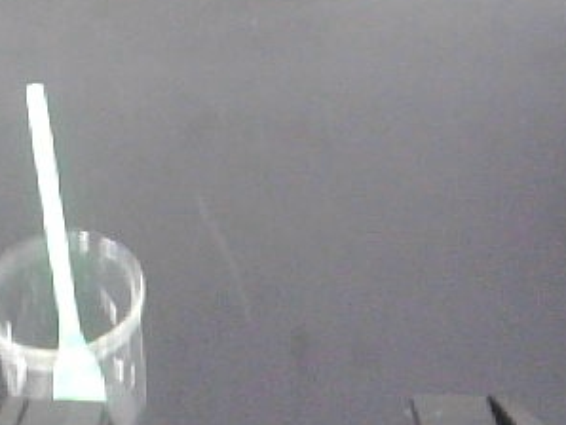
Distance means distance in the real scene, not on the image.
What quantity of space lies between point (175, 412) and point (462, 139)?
19.2 cm

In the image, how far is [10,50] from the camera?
46.3cm

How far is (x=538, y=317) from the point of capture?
0.362 m

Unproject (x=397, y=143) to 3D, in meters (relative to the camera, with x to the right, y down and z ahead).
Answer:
(0.052, -0.032, 0.428)

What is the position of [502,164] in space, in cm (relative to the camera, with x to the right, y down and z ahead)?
(9.8, -2.2, 42.2)

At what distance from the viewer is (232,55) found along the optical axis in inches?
18.50

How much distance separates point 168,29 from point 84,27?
1.69 inches

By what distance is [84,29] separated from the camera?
0.479 m

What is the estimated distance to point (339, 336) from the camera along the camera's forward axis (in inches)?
13.79

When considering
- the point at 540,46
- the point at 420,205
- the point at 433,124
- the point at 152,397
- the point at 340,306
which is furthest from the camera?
the point at 540,46

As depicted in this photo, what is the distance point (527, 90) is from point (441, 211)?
10.1 centimetres

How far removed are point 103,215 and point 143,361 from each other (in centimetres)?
9.0

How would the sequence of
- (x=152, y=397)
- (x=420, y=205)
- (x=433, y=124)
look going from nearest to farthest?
(x=152, y=397)
(x=420, y=205)
(x=433, y=124)

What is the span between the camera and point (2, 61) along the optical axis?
0.457 m

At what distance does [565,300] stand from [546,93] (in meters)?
0.131

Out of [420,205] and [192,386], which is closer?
[192,386]

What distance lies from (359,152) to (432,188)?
37 mm

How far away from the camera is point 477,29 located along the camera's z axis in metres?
0.497

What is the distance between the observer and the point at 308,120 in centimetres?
43.7

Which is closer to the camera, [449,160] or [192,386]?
[192,386]

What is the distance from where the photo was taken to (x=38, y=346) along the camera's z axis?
1.011ft

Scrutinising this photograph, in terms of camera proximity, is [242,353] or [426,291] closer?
[242,353]

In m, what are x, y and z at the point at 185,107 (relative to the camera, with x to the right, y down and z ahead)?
(-0.046, -0.050, 0.439)
